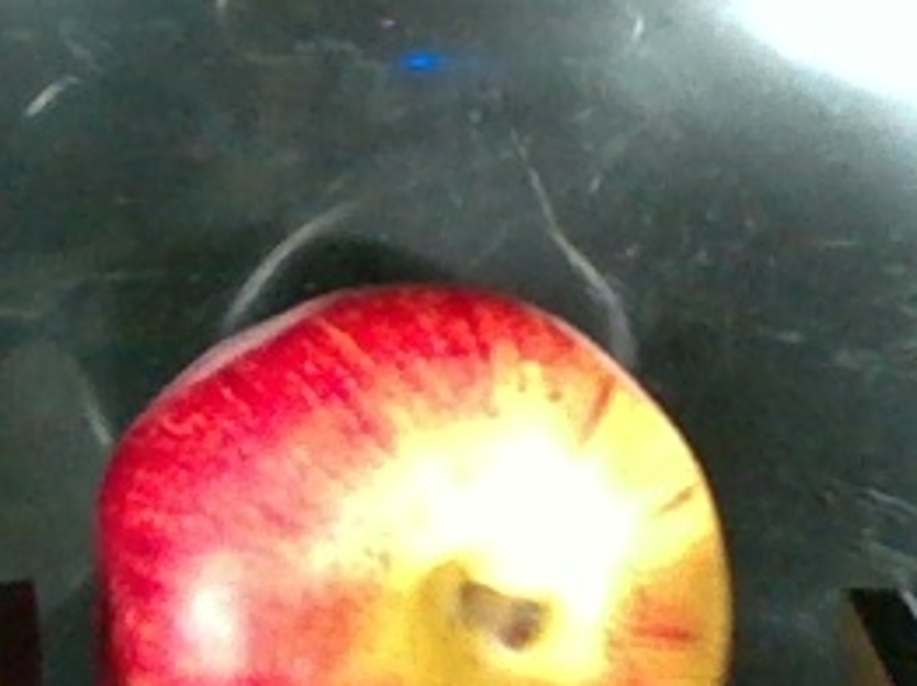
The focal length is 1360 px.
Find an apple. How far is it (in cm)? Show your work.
Pixel: (414, 568)
Edge pixels: (103, 626), (729, 626)
Apparent size = 729 − 103 = 626 px
True size ≈ 6.7 cm
Depth = focal length × true size / apparent size = 1360 × 6.7 / 626 = 14.6 cm
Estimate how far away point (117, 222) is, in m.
0.196
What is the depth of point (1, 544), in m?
0.201
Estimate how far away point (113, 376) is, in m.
0.199
